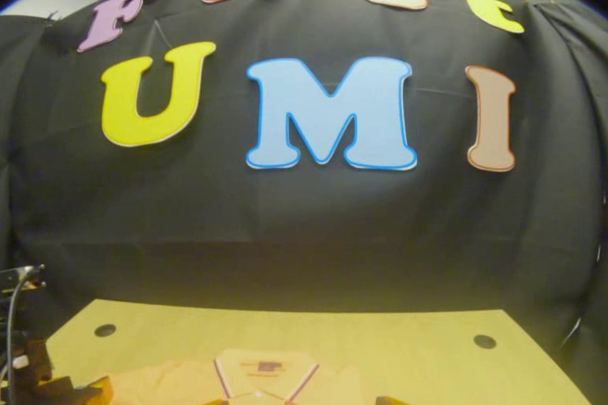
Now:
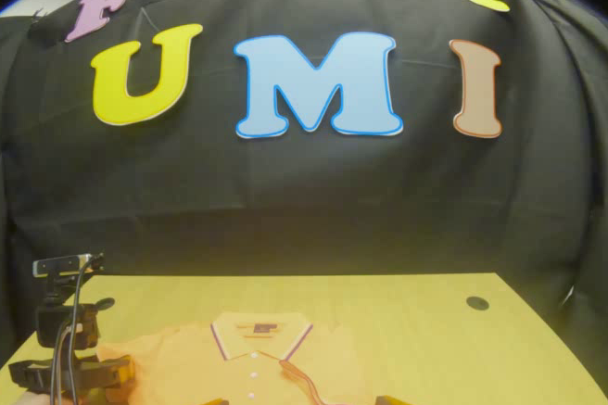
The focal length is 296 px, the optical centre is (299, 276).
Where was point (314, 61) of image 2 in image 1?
[328, 88]
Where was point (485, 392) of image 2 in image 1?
out of view
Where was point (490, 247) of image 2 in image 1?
[499, 286]
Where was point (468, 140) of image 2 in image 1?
[481, 174]
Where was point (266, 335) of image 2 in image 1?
[270, 373]
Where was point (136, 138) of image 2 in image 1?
[145, 161]
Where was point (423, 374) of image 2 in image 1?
out of view
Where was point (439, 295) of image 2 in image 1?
[447, 333]
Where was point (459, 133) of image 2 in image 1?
[472, 167]
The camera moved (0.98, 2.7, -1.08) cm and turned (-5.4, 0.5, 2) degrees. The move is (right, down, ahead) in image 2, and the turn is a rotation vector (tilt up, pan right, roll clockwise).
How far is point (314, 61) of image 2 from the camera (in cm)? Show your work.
Same point in image 1: (328, 88)
Lens distortion: too large to triangulate
Estimated depth: about 46.0 cm
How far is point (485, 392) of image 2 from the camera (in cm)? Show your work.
Same point in image 1: out of view, so can't triangulate
Estimated depth: about 33.9 cm
